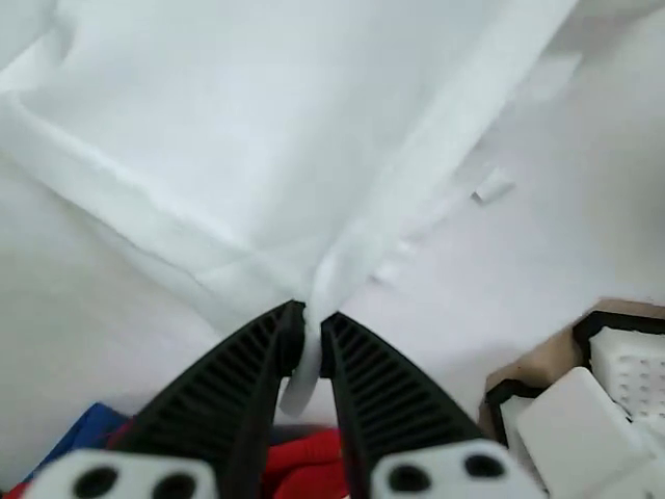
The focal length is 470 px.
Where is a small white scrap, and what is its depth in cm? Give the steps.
Pixel: (490, 187)
Edge pixels: (481, 205), (504, 173)
Apparent span = sqrt((504 - 481)^2 + (205 - 173)^2) = 39 px
Real span: about 1.5 cm
Depth = focal length * real span / apparent span = 470 * 1.5 / 39 = 18.1 cm
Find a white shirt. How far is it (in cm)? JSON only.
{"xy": [261, 125], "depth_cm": 17.1}
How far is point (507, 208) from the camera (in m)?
0.19
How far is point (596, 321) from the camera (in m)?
0.22
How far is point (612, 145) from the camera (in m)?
0.18
